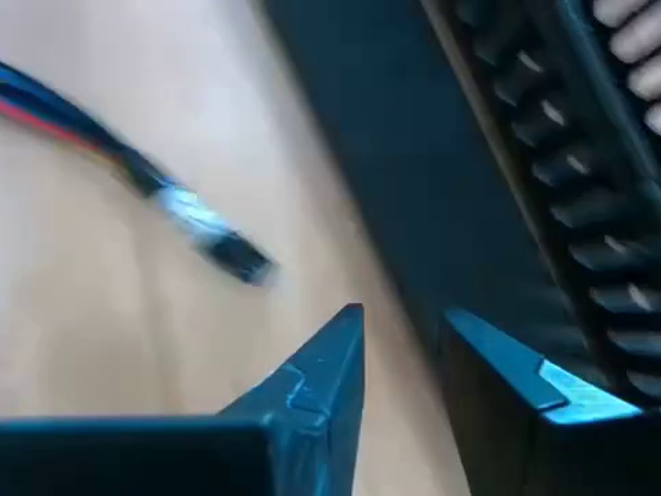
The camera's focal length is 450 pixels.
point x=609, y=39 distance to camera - 11 cm
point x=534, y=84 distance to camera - 12 cm
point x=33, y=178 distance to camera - 13 cm
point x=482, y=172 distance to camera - 14 cm
